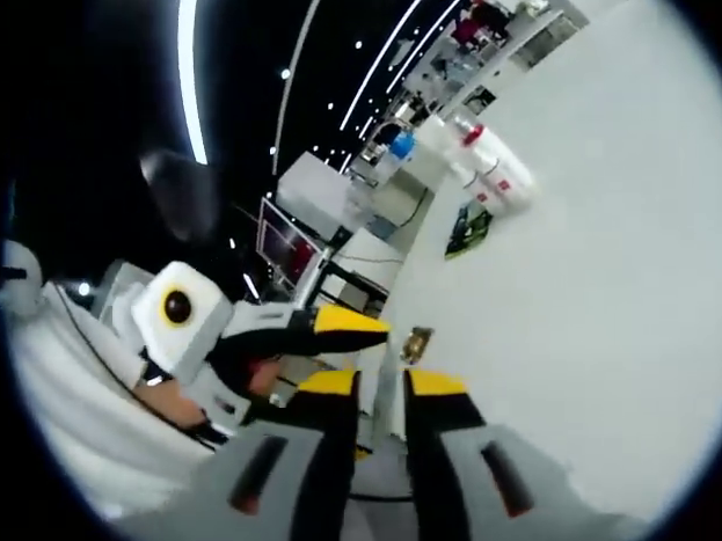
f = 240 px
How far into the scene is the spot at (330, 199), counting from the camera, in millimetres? 4511 millimetres.
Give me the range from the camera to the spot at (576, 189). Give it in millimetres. 193 millimetres.
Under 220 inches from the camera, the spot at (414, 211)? Yep.
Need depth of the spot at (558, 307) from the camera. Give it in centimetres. 16.5 centimetres.
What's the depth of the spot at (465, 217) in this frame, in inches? 17.3 inches.
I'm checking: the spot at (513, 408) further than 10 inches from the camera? Nope.
